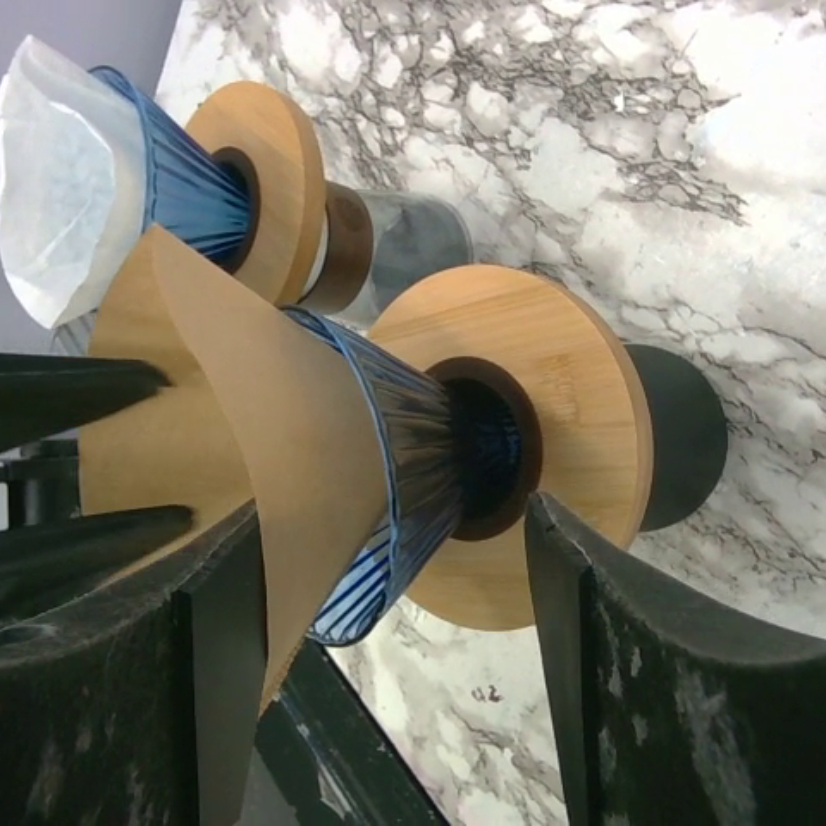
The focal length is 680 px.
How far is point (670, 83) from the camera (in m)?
0.320
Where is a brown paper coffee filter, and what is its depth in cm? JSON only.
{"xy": [262, 417], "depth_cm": 13.7}
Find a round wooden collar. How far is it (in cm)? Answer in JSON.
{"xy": [250, 119], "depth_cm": 29.8}
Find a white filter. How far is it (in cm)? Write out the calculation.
Location: (90, 162)
Edges: (65, 59), (74, 317)
Size in pixels = sqrt((74 - 65)^2 + (317 - 59)^2) = 258 px
Real size ≈ 9.8 cm
Distance from the camera = focal length * real size / size in pixels = 680 * 9.8 / 258 = 25.8 cm
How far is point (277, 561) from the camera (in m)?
0.132
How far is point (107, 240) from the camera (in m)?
0.234
